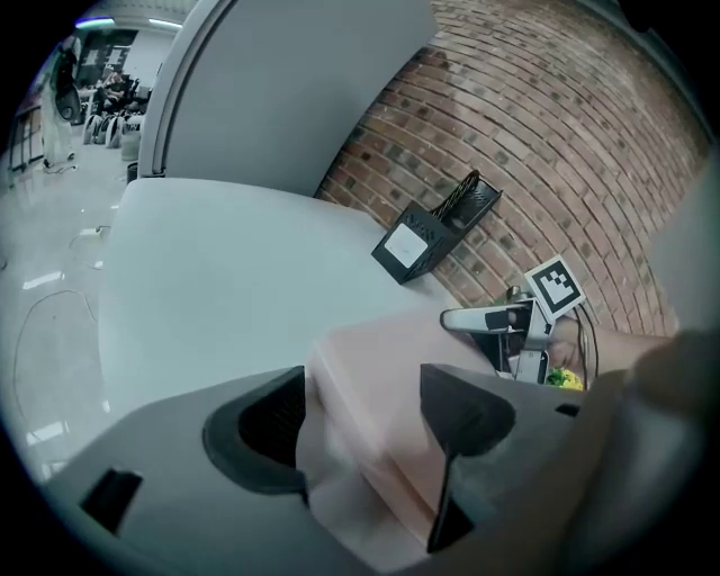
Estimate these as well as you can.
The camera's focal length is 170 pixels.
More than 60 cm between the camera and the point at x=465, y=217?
no
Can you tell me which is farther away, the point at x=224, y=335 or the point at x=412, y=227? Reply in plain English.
Seen from the camera, of the point at x=224, y=335 and the point at x=412, y=227 the further one is the point at x=412, y=227.
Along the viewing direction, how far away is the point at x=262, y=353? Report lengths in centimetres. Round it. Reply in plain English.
Measured from the camera, the point at x=262, y=353 is 11 cm away.
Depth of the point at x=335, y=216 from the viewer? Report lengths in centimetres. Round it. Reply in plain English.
Relative to the camera, the point at x=335, y=216 sits at a depth of 37 cm.
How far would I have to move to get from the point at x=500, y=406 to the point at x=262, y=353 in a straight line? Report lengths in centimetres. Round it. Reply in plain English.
The point at x=262, y=353 lies at a distance from the point at x=500, y=406 of about 14 cm.
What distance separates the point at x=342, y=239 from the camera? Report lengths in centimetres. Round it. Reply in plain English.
The depth at the point at x=342, y=239 is 31 cm.
